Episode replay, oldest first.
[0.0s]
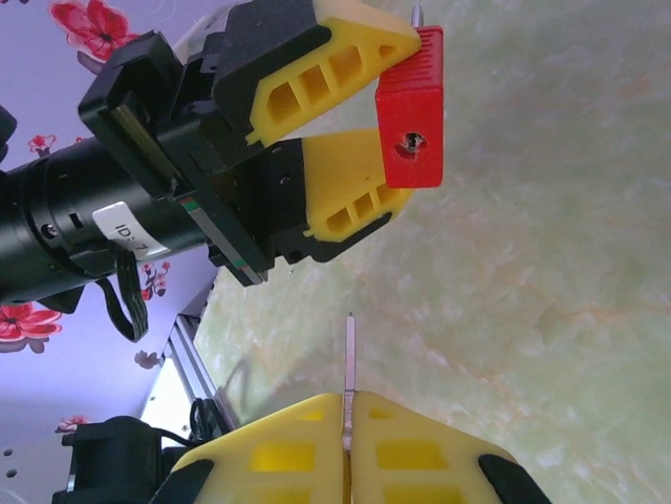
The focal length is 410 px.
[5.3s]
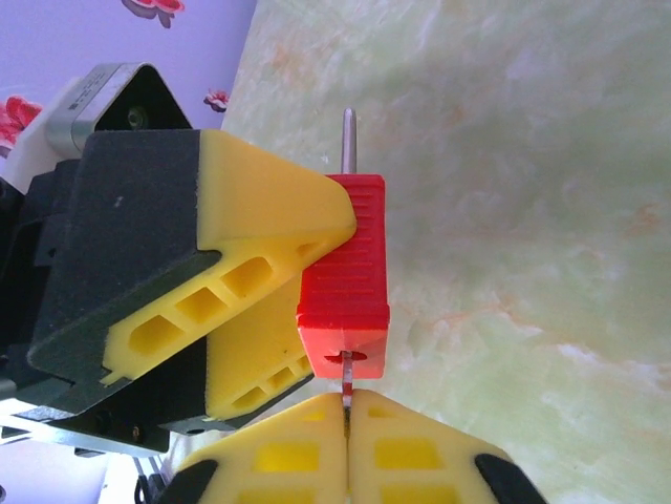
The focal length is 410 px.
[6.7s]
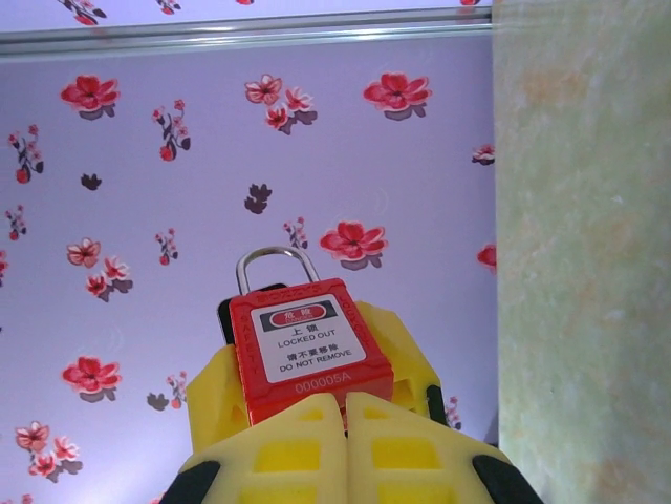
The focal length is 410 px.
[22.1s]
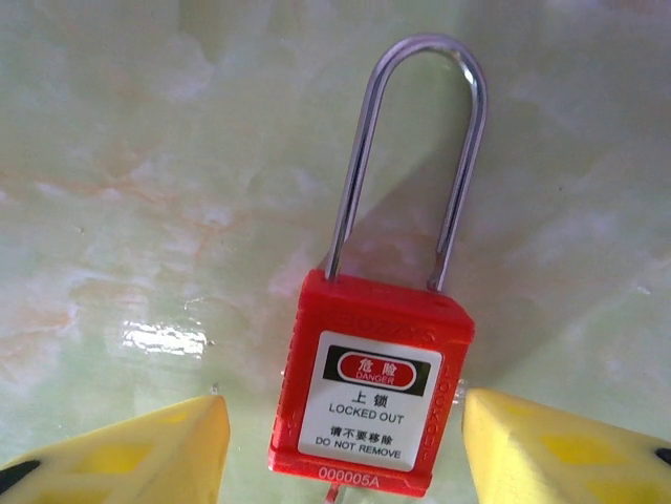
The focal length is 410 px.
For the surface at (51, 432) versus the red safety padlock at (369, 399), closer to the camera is the red safety padlock at (369, 399).
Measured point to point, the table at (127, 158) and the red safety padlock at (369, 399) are 0.082 m apart.
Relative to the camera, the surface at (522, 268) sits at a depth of 0.105 m.
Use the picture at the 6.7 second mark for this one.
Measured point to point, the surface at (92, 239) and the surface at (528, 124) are 0.754 m apart.
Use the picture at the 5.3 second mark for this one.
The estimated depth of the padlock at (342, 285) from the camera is 0.093 m.
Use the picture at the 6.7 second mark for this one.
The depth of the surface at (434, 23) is 0.705 m.
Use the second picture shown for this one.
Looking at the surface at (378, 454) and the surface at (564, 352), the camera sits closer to the surface at (378, 454).
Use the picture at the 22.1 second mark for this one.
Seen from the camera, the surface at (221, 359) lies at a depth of 0.111 m.
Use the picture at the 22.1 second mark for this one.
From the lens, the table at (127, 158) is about 0.100 m away.
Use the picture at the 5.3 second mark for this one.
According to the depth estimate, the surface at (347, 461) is 0.063 m from the camera.
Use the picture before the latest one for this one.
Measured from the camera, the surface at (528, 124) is 0.475 m away.
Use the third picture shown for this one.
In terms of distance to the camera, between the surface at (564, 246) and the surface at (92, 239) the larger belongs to the surface at (92, 239).
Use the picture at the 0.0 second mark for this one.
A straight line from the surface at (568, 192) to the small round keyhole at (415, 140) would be 0.137 m long.
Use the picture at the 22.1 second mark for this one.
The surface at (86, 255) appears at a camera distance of 0.105 m.
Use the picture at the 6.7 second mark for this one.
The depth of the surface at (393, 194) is 0.722 m.
